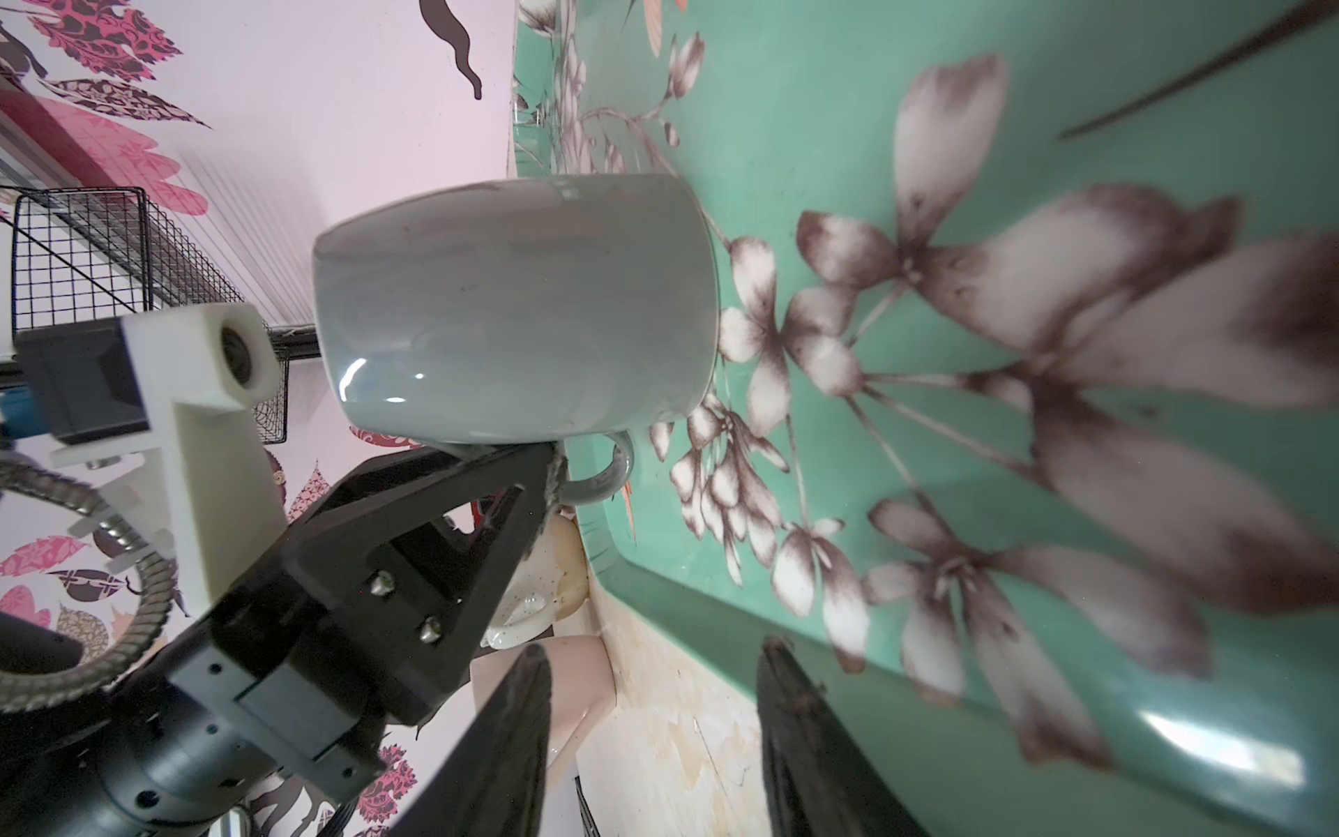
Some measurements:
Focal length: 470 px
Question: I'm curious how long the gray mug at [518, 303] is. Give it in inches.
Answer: ~4 in

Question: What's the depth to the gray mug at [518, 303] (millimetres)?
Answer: ~125 mm

